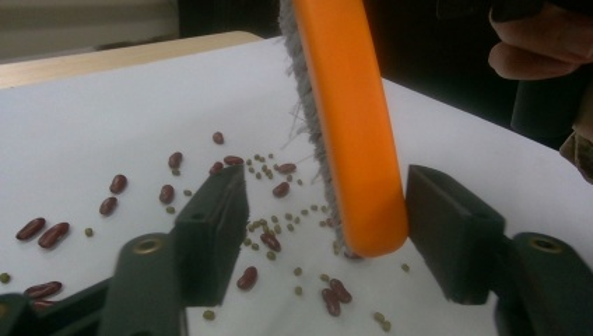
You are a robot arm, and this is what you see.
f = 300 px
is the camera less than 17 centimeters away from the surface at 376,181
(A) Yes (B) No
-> A
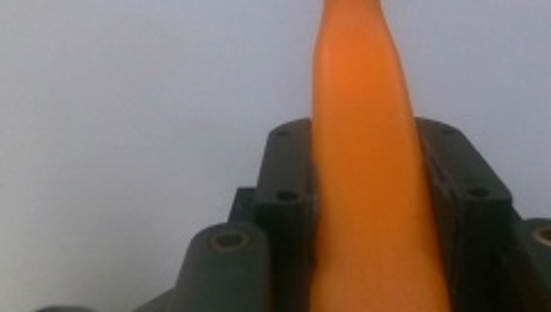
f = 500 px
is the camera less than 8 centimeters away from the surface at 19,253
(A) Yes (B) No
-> B
